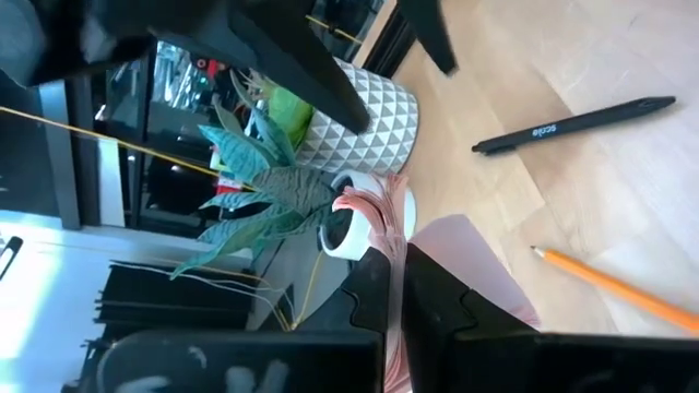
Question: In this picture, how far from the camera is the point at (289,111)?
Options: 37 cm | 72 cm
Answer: 37 cm

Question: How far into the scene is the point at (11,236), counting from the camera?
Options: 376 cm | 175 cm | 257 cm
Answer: 376 cm

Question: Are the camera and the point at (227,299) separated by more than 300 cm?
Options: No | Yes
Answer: Yes

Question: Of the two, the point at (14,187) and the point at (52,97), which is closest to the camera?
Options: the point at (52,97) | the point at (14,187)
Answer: the point at (52,97)

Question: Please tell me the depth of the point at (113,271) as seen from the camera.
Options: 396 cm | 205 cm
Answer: 396 cm

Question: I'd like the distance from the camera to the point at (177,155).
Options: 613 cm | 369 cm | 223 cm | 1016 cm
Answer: 369 cm

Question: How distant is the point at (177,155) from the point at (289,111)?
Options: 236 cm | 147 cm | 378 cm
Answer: 378 cm

